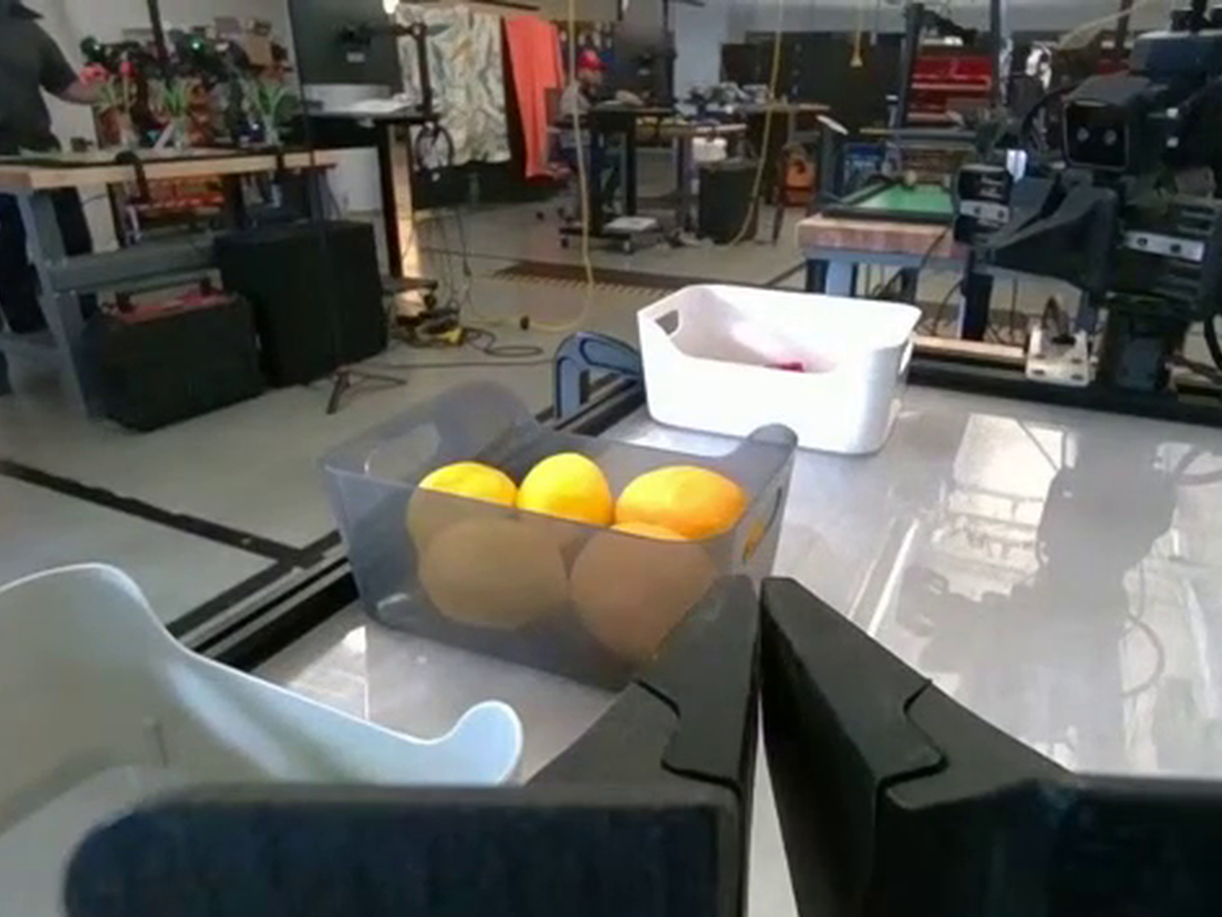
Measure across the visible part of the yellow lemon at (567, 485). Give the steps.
True size ~ 4.4 cm
Opposite edges: (526, 477), (610, 494)
Size in pixels = sqrt((610 - 526)**2 + (494 - 477)**2) = 86 px
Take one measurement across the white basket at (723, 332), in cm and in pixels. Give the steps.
True size ~ 18.5 cm
Opposite edges: (644, 354), (904, 382)
Size in pixels = sqrt((904 - 644)**2 + (382 - 354)**2) = 262 px
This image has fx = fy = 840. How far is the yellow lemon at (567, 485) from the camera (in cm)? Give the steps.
Depth = focal length * true size / size in pixels = 840 * 4.4 / 86 = 43.0 cm
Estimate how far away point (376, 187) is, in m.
3.983
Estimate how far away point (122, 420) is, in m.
2.900
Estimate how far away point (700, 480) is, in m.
0.408
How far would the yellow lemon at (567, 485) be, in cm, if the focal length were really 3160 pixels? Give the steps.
Depth = focal length * true size / size in pixels = 3160 * 4.4 / 86 = 161.7 cm
